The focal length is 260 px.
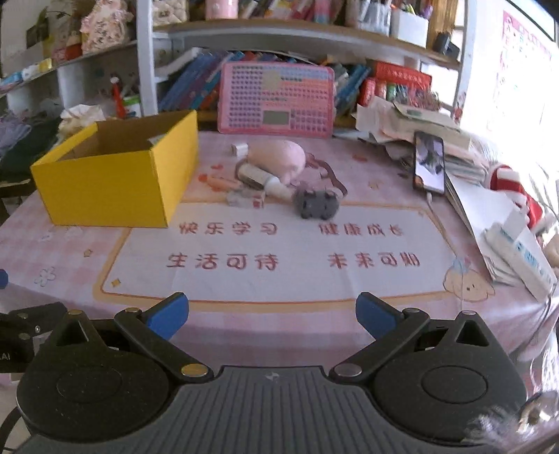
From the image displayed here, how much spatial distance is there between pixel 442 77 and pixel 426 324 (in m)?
0.98

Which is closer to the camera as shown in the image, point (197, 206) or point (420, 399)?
point (420, 399)

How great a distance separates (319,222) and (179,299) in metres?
0.29

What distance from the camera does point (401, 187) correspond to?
48.9 cm

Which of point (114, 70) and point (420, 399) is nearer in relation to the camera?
point (420, 399)

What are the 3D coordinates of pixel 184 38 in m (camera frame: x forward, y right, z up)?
(0.726, -0.320, 0.718)

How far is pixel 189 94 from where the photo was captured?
0.70 m

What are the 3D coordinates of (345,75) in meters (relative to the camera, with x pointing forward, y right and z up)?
(0.658, 0.223, 0.472)

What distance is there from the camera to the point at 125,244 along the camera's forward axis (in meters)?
0.32

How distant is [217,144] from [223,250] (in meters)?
0.38

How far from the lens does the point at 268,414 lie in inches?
1.68

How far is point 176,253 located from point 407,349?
296 mm

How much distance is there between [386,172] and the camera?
1.766 ft

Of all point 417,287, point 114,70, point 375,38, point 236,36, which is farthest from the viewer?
point 114,70

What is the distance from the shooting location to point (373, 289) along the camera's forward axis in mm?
283

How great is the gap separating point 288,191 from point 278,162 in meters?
0.06

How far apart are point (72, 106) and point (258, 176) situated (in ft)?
2.92

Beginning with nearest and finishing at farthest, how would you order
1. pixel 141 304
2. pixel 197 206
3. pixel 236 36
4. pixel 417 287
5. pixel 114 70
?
pixel 141 304 < pixel 417 287 < pixel 197 206 < pixel 236 36 < pixel 114 70

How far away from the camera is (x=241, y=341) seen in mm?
235

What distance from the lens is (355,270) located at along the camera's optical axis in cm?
30.7

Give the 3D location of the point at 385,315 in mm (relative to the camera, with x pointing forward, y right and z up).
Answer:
(96, 47, -34)

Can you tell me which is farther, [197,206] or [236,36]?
[236,36]

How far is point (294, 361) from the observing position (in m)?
0.22
